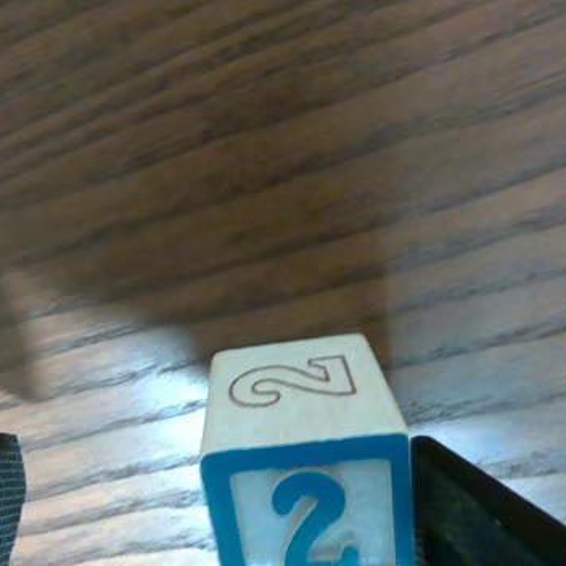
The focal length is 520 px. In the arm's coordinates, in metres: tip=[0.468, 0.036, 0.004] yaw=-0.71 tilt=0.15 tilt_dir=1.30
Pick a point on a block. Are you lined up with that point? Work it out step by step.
Block: pixel (304, 463)
Going straight down, the gripper lands at: (201, 461)
Error right in the image ≈ 0.016 m
Error up in the image ≈ 0.014 m
Image right, in the arm's axes = (cos(yaw), sin(yaw)) = (cos(-0.71), sin(-0.71)) = (0.758, -0.652)
Image up, in the arm's axes = (-sin(yaw), cos(yaw)) = (0.652, 0.758)
Move = error right × image right + error up × image up = 0.016 × (0.758, -0.652) + 0.014 × (0.652, 0.758) = (0.021, 0.000) m
New position = tip + move = (0.468, 0.036) + (0.021, 0.000) = (0.489, 0.036) m
Length of the move = √(0.021² + 0.000²) = 0.021 m
Lined up (within 0.02 m)? 0.021 ≥ 0.02, so no
